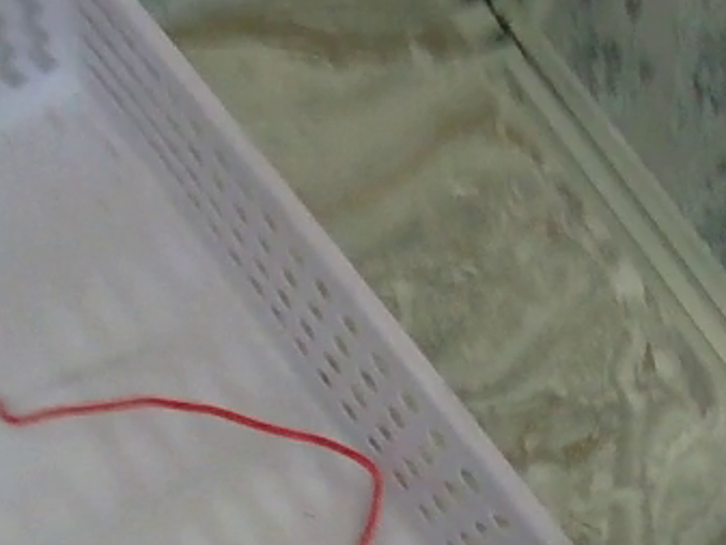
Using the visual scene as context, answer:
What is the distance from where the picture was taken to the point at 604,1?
441 millimetres

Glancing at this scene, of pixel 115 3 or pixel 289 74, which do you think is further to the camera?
pixel 289 74

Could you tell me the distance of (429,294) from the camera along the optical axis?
35.1cm

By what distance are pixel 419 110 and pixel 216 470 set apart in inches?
7.48

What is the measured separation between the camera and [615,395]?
0.344 metres

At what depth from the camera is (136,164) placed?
35.1 cm

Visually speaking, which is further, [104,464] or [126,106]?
[126,106]

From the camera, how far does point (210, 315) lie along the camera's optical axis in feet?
1.071

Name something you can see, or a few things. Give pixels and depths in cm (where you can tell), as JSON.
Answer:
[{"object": "lilac basket", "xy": [246, 220], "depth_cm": 29.1}, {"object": "red cable", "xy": [141, 403]}]

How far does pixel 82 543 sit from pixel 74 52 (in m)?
0.196

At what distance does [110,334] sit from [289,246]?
92 mm

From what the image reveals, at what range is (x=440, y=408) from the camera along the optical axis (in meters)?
0.240

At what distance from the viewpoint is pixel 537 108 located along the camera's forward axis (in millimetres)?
427

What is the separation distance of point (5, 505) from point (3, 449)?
20mm

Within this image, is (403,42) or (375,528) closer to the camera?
(375,528)

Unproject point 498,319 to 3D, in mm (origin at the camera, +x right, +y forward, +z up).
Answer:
(55, 351, -20)

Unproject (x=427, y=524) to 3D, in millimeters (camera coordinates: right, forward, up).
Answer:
(22, 289, -87)

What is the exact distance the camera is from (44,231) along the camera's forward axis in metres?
0.331
